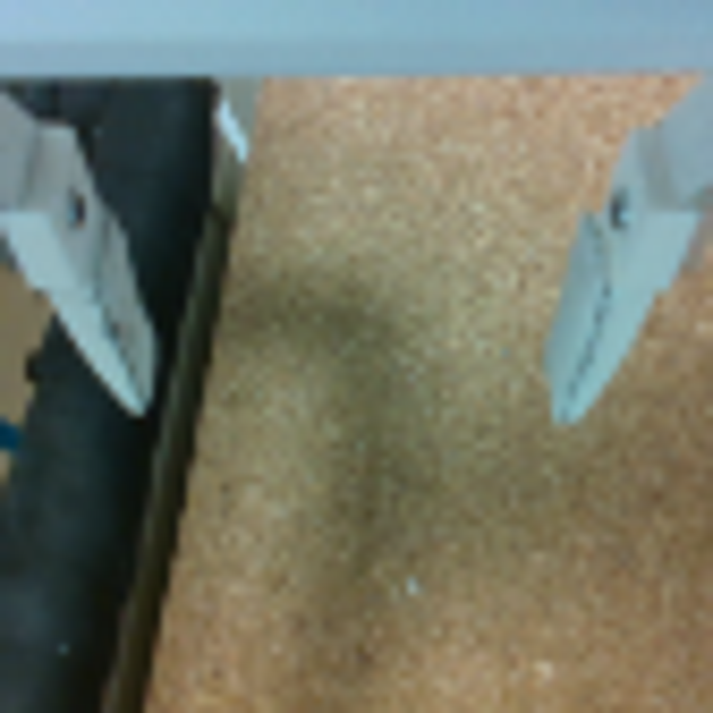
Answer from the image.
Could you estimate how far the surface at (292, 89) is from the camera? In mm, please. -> Looks like 439 mm.
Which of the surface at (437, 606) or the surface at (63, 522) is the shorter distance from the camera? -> The surface at (63, 522) sits closer.
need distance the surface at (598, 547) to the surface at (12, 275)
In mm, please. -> That's roughly 218 mm.
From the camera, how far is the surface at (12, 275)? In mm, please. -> It's about 285 mm away.
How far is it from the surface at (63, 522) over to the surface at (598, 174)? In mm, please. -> Estimated: 280 mm.
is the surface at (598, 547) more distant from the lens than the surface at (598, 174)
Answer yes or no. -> no
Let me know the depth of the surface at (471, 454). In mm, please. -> 342 mm from the camera.
